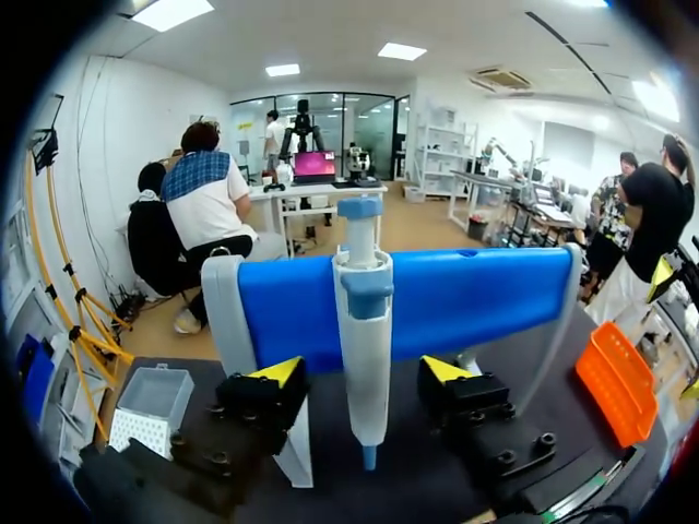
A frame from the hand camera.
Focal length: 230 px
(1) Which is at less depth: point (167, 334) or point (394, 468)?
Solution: point (394, 468)
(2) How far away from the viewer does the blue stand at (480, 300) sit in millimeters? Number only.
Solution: 136
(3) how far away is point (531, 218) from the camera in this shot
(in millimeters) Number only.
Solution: 1399
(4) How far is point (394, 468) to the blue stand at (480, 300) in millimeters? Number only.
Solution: 249
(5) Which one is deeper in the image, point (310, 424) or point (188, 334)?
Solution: point (188, 334)
